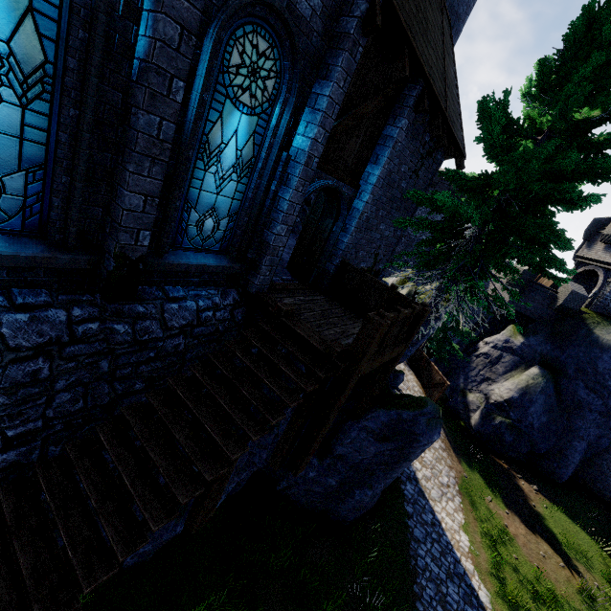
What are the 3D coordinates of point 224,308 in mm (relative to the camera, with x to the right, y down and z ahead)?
(-1732, 71, 6554)

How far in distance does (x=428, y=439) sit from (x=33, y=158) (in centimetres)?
1079

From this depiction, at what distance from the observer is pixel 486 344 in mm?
24425

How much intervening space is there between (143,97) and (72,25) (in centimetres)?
80

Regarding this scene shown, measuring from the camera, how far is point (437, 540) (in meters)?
12.8

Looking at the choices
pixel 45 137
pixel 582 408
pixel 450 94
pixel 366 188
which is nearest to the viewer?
pixel 45 137

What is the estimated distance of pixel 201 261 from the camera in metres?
5.77

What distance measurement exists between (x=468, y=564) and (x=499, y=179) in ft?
47.9

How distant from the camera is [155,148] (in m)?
3.91

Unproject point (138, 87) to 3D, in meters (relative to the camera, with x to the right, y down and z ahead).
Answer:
(-1.98, -2.58, 3.63)

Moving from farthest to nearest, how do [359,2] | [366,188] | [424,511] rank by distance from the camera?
1. [424,511]
2. [366,188]
3. [359,2]

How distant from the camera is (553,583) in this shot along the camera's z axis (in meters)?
13.3

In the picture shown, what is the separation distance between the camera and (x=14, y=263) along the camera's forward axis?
3.70 m

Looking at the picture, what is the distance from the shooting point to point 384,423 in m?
8.91

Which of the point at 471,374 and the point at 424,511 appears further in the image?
the point at 471,374

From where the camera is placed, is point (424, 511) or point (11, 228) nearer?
point (11, 228)

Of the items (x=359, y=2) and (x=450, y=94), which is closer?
(x=359, y=2)

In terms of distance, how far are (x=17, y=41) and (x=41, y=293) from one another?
2.78 m

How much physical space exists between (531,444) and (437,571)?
43.2 feet

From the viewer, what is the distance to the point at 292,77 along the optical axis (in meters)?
5.27

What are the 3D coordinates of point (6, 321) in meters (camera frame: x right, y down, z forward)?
(-3.63, 0.19, 3.71)

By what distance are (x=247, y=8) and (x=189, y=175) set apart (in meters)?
2.38

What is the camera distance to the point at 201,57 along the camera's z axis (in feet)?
13.5
